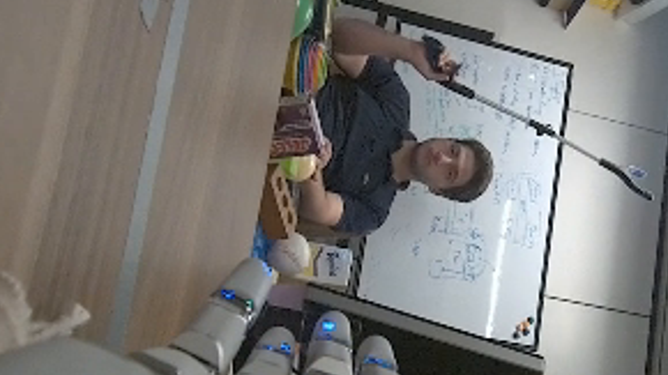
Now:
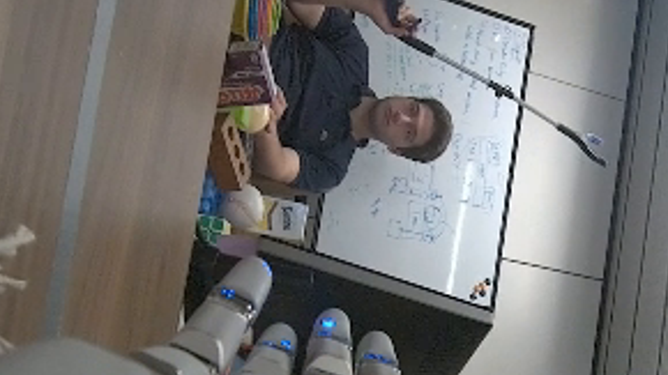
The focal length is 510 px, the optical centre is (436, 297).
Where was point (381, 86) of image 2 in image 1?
[421, 129]
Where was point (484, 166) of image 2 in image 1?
[525, 204]
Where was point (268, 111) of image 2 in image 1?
[314, 160]
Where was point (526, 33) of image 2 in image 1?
[564, 72]
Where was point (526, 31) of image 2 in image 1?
[564, 69]
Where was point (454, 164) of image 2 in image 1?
[495, 202]
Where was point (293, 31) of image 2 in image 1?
[337, 81]
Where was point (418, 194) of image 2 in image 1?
[458, 233]
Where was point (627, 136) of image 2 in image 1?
out of view
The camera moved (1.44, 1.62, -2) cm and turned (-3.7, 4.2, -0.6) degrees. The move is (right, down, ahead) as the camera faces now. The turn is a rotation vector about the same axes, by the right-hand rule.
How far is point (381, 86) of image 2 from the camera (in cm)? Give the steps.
Match in image 1: (421, 129)
Lens distortion: small, but non-square pixels can throw off triangulation
Estimated depth ≈ 207.4 cm
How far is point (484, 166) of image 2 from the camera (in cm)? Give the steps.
Match in image 1: (525, 204)
Lens distortion: small, but non-square pixels can throw off triangulation
Estimated depth ≈ 219.5 cm
